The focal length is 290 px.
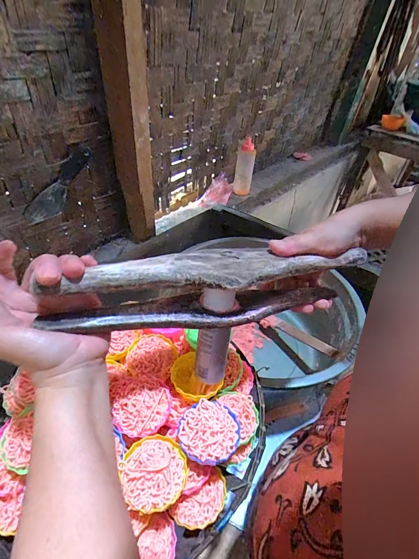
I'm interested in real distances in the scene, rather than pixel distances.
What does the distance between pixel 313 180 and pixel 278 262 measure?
1342 millimetres

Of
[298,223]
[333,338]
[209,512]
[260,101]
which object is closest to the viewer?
[209,512]

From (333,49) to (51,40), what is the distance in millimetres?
973

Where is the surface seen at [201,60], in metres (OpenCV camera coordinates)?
(-0.021, -0.561, 0.756)

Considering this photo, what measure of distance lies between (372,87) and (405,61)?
26.4 cm

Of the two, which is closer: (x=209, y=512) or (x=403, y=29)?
(x=209, y=512)

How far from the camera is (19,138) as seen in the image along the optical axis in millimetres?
525

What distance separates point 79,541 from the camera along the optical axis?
0.579ft

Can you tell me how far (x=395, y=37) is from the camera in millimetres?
1232

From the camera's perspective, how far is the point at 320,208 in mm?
1659

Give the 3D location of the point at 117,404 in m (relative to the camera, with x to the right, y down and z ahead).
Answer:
(-0.098, 0.132, 0.312)

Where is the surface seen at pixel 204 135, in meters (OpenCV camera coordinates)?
(-0.016, -0.443, 0.911)

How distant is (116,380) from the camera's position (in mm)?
341

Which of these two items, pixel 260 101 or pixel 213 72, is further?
pixel 260 101

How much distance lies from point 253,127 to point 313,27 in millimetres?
320

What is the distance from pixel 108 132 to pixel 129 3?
227mm

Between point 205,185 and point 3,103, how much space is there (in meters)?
0.644

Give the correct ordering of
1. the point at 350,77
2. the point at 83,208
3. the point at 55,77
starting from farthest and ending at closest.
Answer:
the point at 350,77 → the point at 83,208 → the point at 55,77

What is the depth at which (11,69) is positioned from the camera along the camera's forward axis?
1.522 feet

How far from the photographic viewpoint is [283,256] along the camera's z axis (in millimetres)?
282

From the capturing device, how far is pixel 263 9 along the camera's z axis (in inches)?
32.37

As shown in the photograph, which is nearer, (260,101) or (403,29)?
(260,101)

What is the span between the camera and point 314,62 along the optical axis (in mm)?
999
